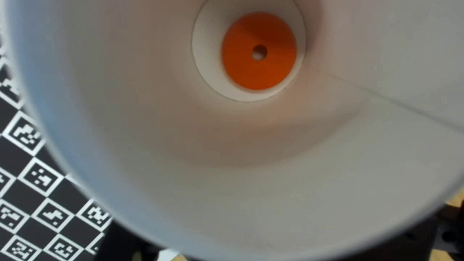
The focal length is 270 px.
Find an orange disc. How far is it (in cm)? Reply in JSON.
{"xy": [260, 41], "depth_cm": 13.4}
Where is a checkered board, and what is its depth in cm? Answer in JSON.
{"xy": [55, 222], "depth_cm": 17.2}
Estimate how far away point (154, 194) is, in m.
0.062
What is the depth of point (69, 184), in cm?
16.2
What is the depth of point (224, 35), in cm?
13.5
